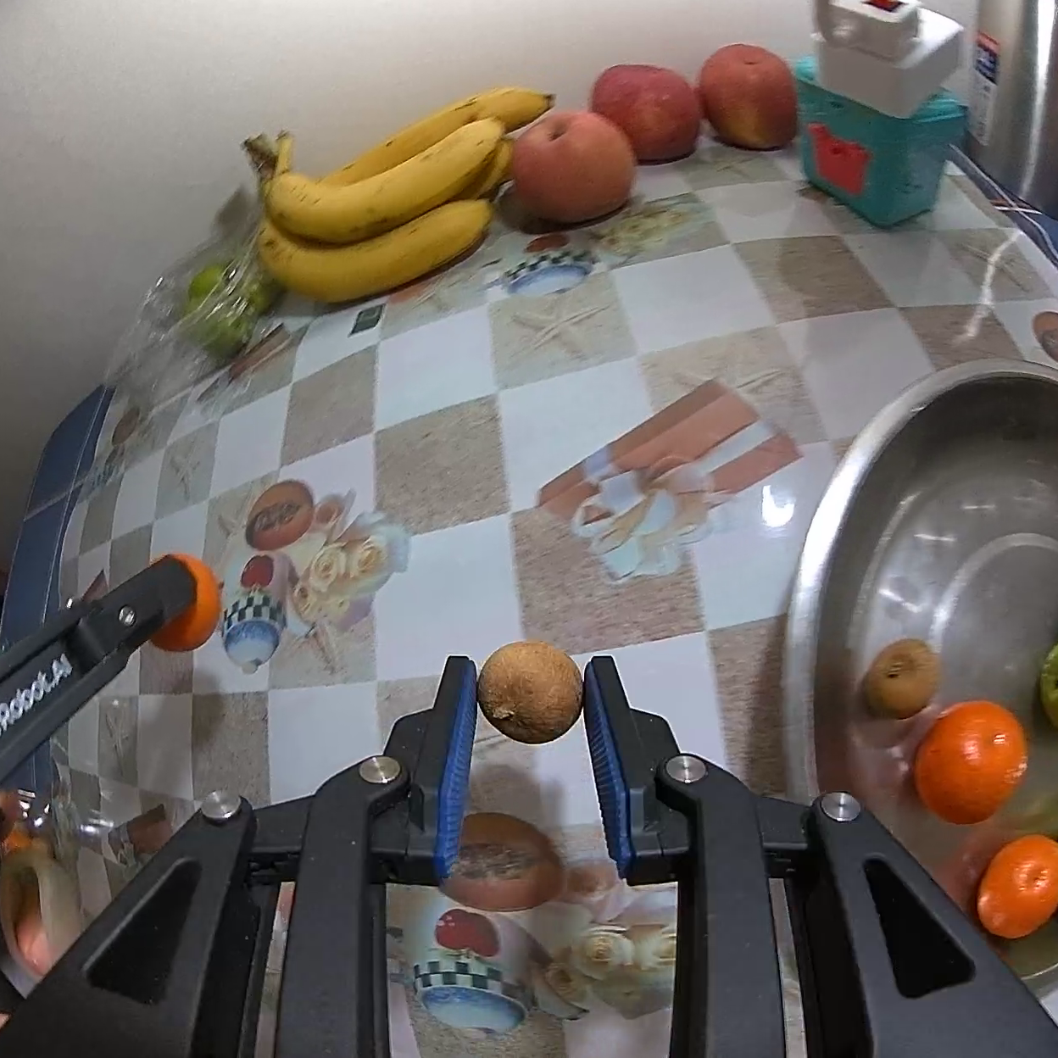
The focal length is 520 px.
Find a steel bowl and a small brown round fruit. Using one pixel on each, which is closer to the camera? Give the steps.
Steel bowl: pixel (952, 531), depth ≈ 14.8 cm
Small brown round fruit: pixel (528, 681), depth ≈ 11.4 cm
Depths: 11.4 < 14.8
Closer: small brown round fruit
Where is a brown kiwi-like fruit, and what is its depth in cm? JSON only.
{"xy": [905, 673], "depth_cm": 12.3}
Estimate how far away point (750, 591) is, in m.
0.170
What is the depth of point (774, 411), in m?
0.187
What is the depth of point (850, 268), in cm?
19.7
